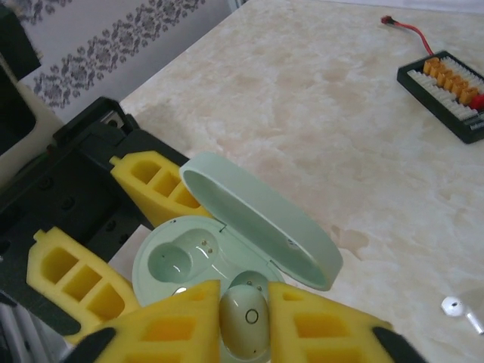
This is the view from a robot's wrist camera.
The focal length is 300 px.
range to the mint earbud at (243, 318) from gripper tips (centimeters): 1
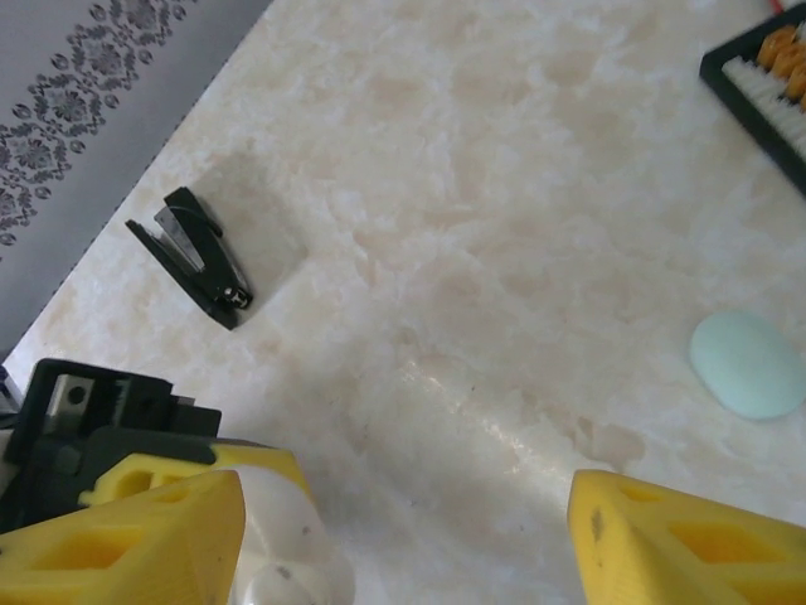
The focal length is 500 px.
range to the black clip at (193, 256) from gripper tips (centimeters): 39
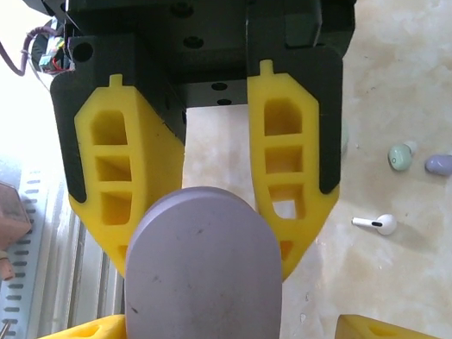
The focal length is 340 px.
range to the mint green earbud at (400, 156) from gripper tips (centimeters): 24
